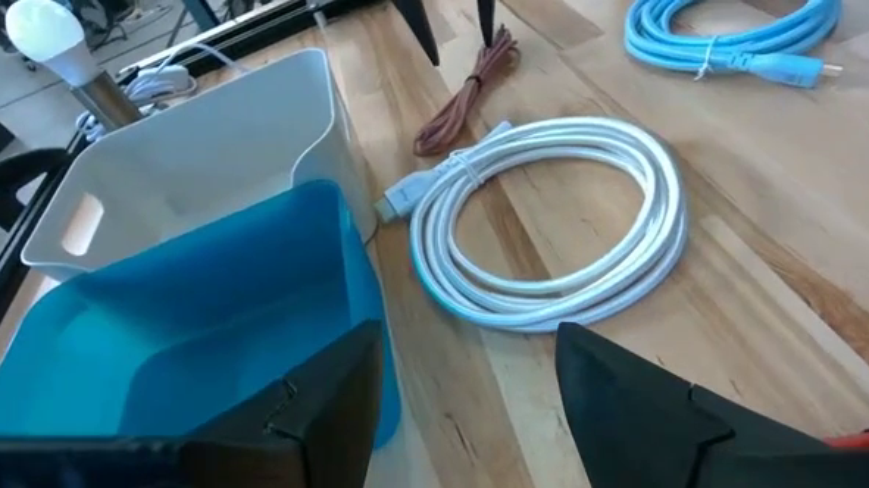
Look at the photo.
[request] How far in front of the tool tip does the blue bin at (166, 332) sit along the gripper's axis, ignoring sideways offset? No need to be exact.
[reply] Close to 17 cm.
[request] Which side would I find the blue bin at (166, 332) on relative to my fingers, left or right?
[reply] My answer: left.
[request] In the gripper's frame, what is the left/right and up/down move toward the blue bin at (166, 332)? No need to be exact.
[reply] The gripper should go 18 cm left and 8 cm down.
